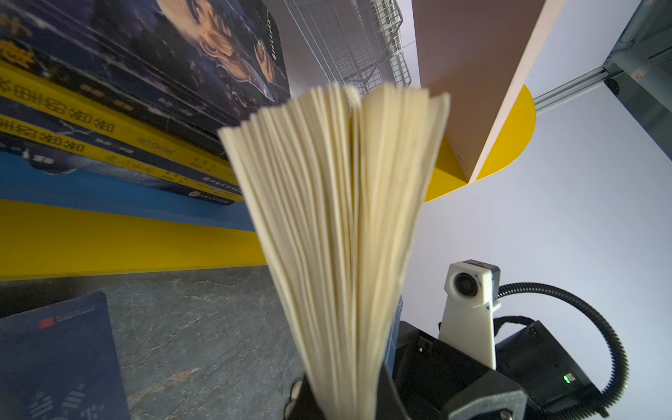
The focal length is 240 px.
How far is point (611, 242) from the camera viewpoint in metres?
0.661

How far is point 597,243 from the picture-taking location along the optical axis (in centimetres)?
66.8

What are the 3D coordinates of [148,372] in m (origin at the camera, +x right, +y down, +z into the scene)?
(-0.199, 0.160, 0.243)

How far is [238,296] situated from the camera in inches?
15.02

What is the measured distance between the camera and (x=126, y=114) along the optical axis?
112 millimetres

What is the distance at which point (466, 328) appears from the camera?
0.696 ft

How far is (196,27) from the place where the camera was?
0.134 m

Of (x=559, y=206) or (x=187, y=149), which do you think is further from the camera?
(x=559, y=206)

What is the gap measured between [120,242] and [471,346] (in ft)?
1.192

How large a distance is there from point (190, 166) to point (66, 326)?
16.6cm

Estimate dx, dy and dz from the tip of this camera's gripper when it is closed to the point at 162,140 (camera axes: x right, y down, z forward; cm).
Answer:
(-9.6, -8.5, 3.4)

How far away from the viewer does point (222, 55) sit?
15.0cm

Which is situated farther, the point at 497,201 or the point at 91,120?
the point at 497,201

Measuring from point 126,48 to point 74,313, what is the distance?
0.215 metres

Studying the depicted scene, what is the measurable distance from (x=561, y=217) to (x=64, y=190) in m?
0.992

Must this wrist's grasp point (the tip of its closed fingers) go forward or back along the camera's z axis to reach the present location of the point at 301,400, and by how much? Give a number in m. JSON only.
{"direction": "back", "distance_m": 0.034}

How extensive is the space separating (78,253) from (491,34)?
0.390 m

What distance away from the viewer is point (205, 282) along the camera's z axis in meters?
0.338

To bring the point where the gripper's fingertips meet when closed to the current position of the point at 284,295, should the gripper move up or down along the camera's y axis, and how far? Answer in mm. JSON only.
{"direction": "up", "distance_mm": 28}

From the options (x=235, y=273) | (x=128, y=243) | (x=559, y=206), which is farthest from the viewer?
(x=559, y=206)

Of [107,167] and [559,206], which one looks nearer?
[107,167]

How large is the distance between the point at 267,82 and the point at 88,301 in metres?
0.230

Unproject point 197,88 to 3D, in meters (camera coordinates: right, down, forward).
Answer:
(-0.075, -0.059, 0.124)

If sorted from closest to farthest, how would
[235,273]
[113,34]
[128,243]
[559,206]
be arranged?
[113,34]
[128,243]
[235,273]
[559,206]

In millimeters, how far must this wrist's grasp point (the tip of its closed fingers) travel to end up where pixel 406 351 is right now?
156

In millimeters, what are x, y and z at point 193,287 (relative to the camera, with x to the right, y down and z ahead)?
(-199, 102, 319)

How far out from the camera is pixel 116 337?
0.232m
